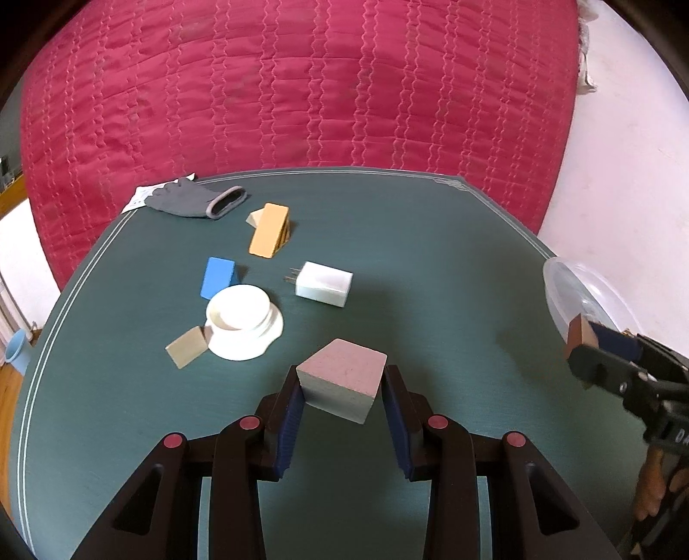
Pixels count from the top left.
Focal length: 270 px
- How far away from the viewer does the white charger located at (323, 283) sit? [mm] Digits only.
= 218
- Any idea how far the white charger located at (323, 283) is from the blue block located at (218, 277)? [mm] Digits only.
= 97
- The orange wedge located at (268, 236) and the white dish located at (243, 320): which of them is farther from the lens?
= orange wedge
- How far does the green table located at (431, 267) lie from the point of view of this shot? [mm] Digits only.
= 287
